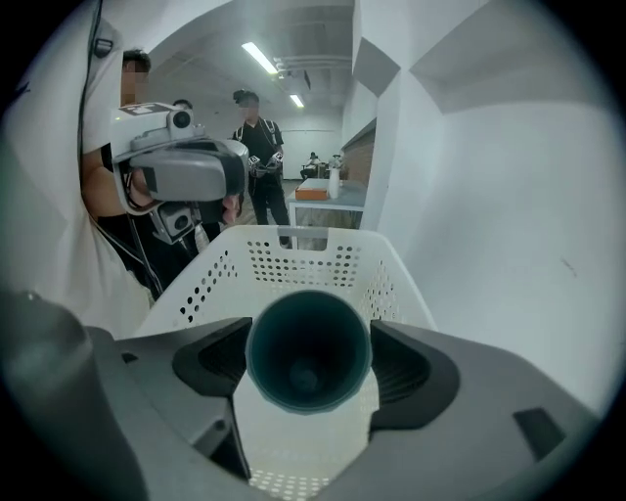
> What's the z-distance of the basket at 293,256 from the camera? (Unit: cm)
25.1 cm
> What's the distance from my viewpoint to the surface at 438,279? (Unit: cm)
45.1 cm
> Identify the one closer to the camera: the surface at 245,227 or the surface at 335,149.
The surface at 245,227
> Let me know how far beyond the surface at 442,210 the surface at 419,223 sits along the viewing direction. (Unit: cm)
17.1 cm
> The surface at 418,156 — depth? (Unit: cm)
46.7 cm
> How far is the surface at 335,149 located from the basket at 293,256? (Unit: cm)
547.9 cm
